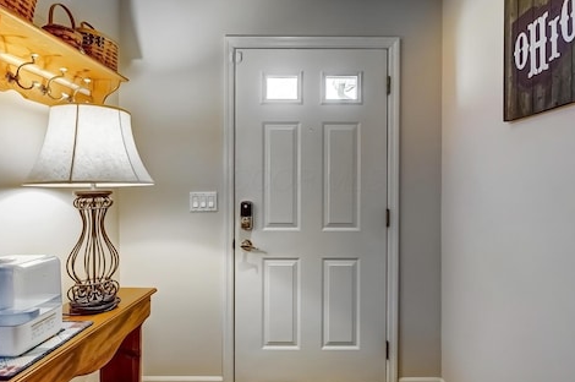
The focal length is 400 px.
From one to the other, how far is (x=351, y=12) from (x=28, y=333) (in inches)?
82.9

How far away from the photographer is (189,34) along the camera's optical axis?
233cm

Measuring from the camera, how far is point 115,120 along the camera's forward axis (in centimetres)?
151

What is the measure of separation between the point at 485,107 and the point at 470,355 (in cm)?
118

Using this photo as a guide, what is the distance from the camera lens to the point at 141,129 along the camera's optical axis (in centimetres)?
235

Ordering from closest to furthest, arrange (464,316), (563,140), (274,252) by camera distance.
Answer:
1. (563,140)
2. (464,316)
3. (274,252)

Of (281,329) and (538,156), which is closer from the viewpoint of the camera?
(538,156)

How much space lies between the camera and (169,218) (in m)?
2.37

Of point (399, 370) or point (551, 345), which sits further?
point (399, 370)

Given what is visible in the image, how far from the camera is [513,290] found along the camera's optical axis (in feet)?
4.96

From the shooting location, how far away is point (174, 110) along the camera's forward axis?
235cm

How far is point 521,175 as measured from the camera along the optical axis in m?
1.43

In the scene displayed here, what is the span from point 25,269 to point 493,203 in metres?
1.69

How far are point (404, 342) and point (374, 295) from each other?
32cm

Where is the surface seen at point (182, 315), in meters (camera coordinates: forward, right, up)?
(2.39, -0.60, -0.72)

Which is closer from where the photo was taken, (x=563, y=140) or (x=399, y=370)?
(x=563, y=140)

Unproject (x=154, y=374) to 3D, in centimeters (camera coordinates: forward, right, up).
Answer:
(242, -77, -106)

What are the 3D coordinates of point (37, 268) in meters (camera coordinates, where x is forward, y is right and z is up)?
(1.24, -0.74, -0.23)

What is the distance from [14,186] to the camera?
155 centimetres

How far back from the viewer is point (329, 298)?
2344mm

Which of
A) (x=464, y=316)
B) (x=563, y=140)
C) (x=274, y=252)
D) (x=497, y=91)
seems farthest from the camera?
(x=274, y=252)

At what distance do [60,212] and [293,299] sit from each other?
4.18 feet

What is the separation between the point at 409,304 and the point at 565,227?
1.27 meters
